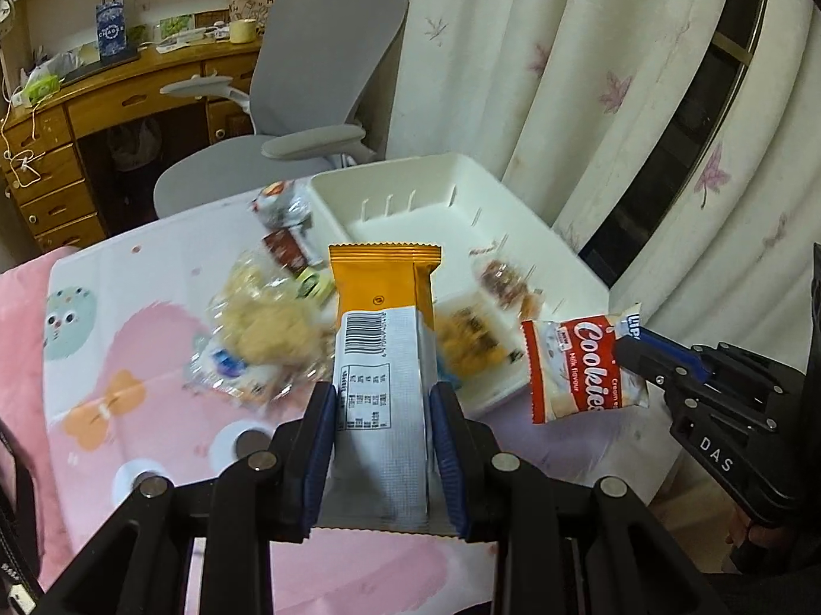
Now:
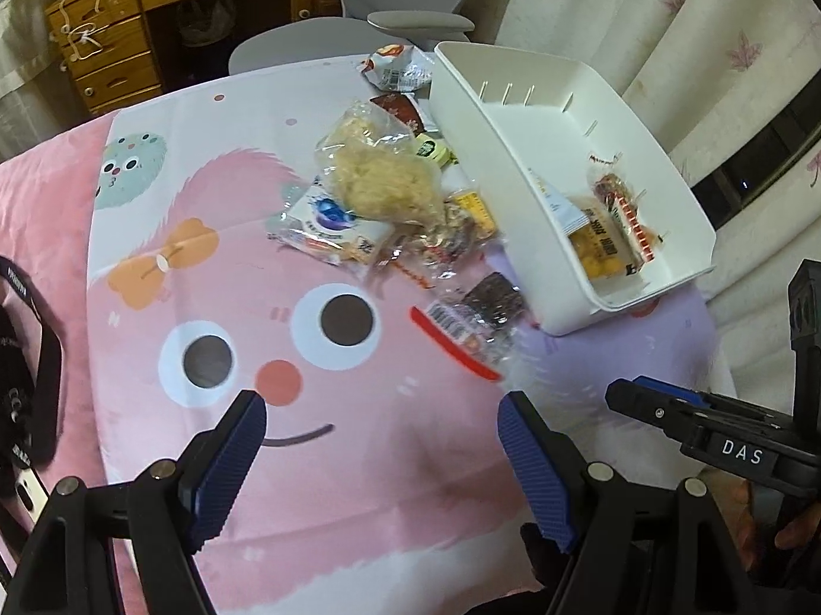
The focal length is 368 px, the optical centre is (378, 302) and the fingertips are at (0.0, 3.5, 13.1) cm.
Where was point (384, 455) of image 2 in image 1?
[303, 556]
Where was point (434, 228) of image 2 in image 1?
[316, 363]
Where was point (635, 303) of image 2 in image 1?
[521, 387]
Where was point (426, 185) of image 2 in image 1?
[302, 327]
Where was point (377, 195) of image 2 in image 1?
[260, 344]
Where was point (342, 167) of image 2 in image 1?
[228, 325]
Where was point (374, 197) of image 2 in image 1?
[258, 347]
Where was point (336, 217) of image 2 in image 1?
[232, 366]
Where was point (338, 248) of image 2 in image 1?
[237, 393]
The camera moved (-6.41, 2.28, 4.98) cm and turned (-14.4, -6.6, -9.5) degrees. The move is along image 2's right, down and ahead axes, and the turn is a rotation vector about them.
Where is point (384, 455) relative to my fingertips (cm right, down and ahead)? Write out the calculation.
In image 1: (303, 556)
Lens distortion: too large to triangulate
Depth by eye ~ 24.6 cm
Right of the camera ~ 0.4 cm
Down from the camera ~ 10.9 cm
Offset = (right, down, depth) - fingertips = (0.4, 10.9, 24.6) - (0.0, 3.5, 13.1) = (0.4, 7.4, 11.5) cm
If I closed now, would that point be between the fingertips? no
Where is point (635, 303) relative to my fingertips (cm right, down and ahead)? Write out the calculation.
In image 1: (521, 387)
Lens distortion: too large to triangulate
Depth by eye ~ 22.1 cm
Right of the camera ~ 18.8 cm
Down from the camera ~ 0.1 cm
Offset = (right, down, depth) - fingertips = (18.8, 0.1, 22.1) - (0.0, 3.5, 13.1) = (18.8, -3.4, 9.0) cm
If I closed now, would that point be between the fingertips? no
